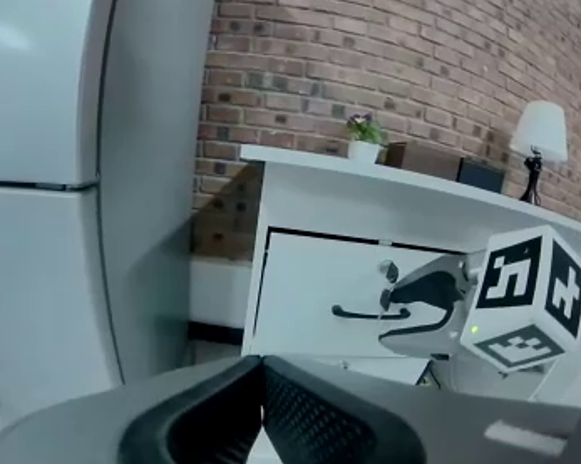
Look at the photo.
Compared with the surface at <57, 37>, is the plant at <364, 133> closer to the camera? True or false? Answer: False.
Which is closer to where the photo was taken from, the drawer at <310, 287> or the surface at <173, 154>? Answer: The drawer at <310, 287> is closer.
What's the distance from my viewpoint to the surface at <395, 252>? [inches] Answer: Roughly 12.8 in from the viewpoint.
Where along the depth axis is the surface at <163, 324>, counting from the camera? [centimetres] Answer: It's about 58.6 cm away.
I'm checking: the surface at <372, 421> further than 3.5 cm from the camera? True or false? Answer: True.
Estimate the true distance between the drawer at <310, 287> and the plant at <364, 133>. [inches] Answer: Approximately 20.2 in.
